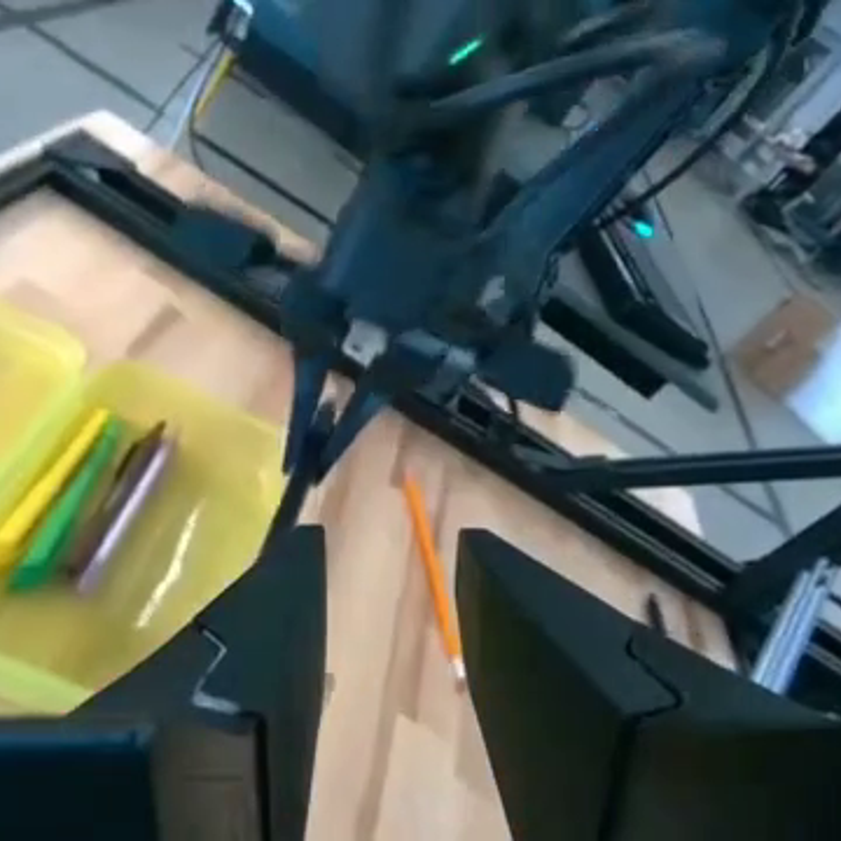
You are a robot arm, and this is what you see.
Prompt: Is the green pen at 54,533 closer to the right or left edge of the photo?
Response: Left.

Prompt: Shifting the gripper to the camera's right: is that moving closer to the green pen at 54,533?
Response: No.

Prompt: After a vertical cut through the gripper's center, which piece, left or right, should I keep to hold on to the yellow pen at 8,540?
Response: Left.

